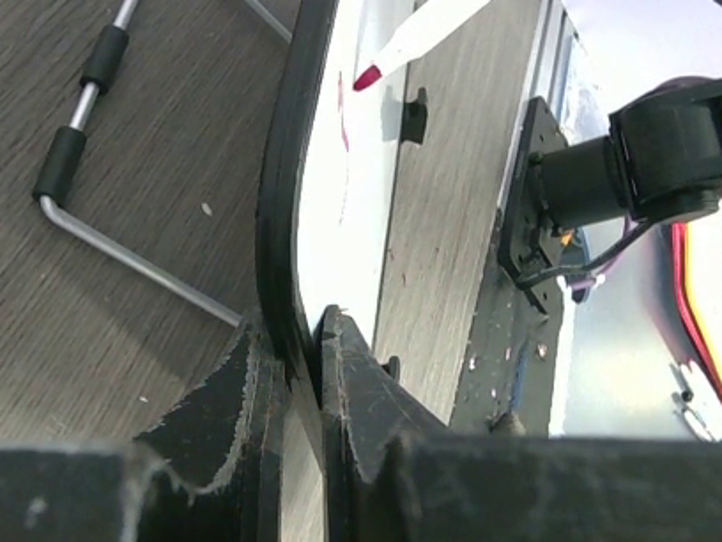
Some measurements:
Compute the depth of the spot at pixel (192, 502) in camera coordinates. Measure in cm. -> 4.1 cm or so.
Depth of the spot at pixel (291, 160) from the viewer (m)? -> The camera is 0.109 m from the spot at pixel (291, 160).
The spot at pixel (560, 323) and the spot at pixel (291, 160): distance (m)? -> roughly 0.460 m
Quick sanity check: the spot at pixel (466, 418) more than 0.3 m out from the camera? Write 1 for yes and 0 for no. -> 1
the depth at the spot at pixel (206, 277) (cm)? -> Estimated at 26.4 cm.
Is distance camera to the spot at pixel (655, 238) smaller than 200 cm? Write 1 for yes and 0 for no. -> 1
